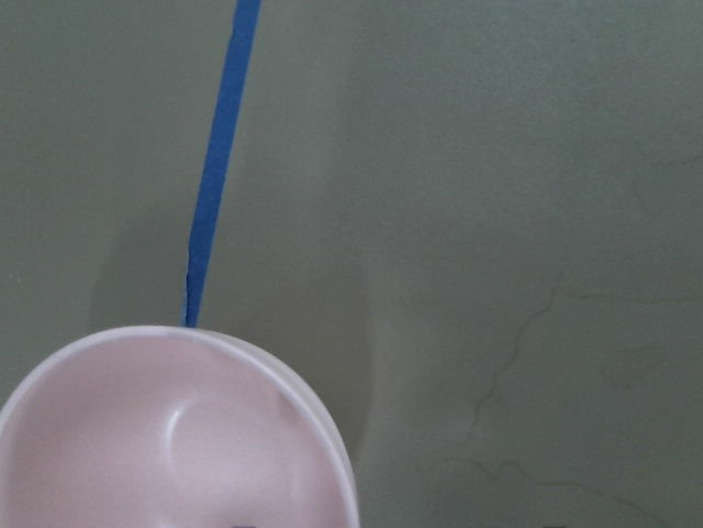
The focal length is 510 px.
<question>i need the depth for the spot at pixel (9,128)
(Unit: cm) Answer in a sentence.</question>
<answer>It's about 21.9 centimeters away.</answer>
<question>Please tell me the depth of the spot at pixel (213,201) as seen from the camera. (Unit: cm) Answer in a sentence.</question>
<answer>It's 20.4 centimeters away.</answer>
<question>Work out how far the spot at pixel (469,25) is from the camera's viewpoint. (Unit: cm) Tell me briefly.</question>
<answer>Estimated at 18.7 centimeters.</answer>
